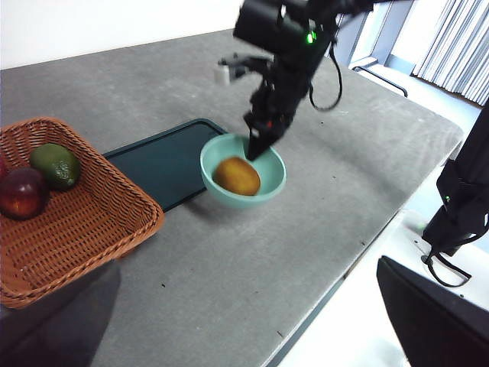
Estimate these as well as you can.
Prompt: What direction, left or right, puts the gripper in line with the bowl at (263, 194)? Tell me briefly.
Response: Confirmed: right.

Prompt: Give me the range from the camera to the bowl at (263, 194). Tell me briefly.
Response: 20.4 in from the camera.

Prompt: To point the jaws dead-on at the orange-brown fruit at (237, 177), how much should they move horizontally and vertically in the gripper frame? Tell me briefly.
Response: Shift 0.8 in left and 3.9 in down.

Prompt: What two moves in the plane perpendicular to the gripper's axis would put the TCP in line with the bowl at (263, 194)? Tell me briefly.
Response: Move 0.7 in right and 4.9 in down.

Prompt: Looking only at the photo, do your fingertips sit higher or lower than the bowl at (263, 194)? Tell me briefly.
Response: In the photo, the fingertips appear lower than the bowl at (263, 194).

